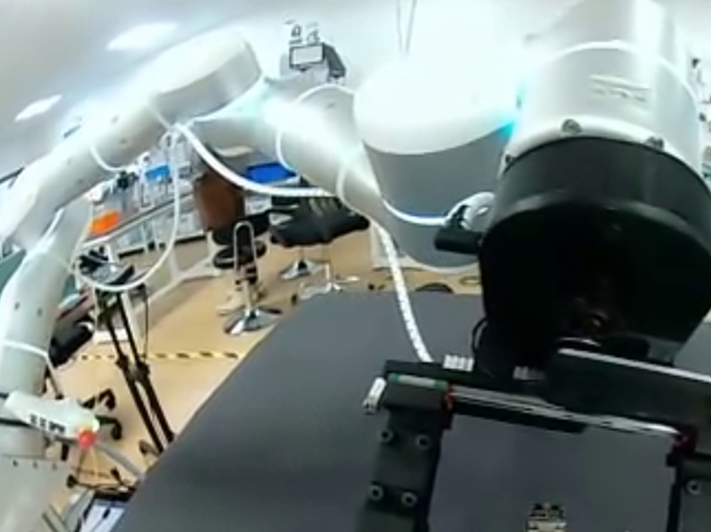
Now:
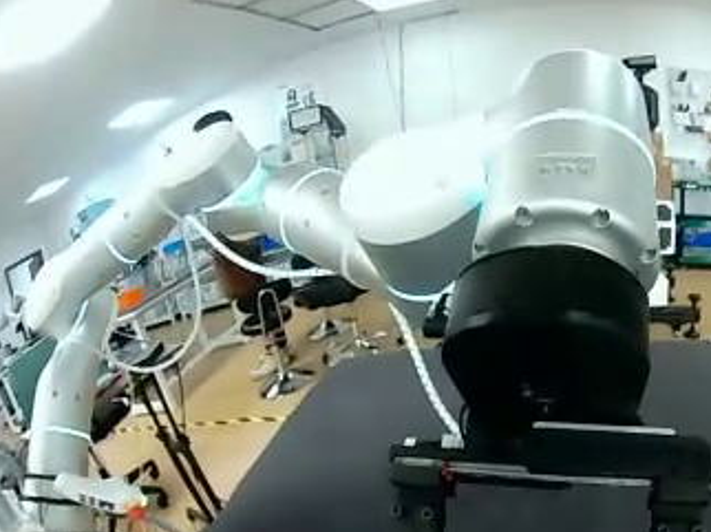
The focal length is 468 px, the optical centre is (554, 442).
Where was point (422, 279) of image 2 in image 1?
[431, 200]
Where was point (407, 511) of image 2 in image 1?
[399, 437]
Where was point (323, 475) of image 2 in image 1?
[288, 411]
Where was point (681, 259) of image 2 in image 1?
hidden
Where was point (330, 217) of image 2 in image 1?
[333, 133]
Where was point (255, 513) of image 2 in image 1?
[209, 445]
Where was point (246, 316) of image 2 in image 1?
[220, 248]
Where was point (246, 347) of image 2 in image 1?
[215, 281]
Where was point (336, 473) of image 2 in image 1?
[302, 410]
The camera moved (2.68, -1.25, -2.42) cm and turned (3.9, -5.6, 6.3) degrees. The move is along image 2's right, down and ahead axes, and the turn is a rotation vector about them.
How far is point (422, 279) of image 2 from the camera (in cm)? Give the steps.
Match in image 1: (431, 200)
Lens distortion: too large to triangulate
Depth by eye ~ 30.3 cm
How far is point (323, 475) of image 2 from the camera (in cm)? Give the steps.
Match in image 1: (288, 411)
Lens distortion: too large to triangulate
Depth by eye ~ 50.5 cm
